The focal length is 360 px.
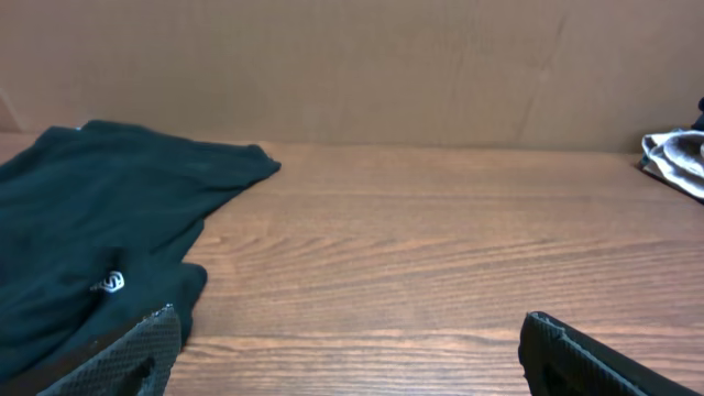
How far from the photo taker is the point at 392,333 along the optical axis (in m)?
0.285

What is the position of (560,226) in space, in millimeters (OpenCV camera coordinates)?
(253, 33, 433)

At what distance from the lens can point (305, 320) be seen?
0.289m

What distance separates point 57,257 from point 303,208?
0.231 meters

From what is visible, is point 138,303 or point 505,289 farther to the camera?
point 505,289

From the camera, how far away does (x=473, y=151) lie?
609 mm

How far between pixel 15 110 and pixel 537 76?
0.791m

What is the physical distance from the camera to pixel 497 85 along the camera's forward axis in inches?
22.14

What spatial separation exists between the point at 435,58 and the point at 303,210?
0.996 ft

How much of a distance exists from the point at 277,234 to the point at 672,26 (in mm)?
660

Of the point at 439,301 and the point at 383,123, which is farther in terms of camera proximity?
the point at 383,123

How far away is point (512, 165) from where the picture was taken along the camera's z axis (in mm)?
572

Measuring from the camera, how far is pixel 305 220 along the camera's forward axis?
1.334 ft

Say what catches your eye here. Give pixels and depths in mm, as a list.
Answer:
- plain brown cardboard wall (352, 66): 521 mm

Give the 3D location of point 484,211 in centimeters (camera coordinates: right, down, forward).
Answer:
(16.6, 1.6, 45.0)

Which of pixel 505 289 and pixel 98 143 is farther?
pixel 98 143

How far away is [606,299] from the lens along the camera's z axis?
334 mm

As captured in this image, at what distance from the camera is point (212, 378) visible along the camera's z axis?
0.796ft
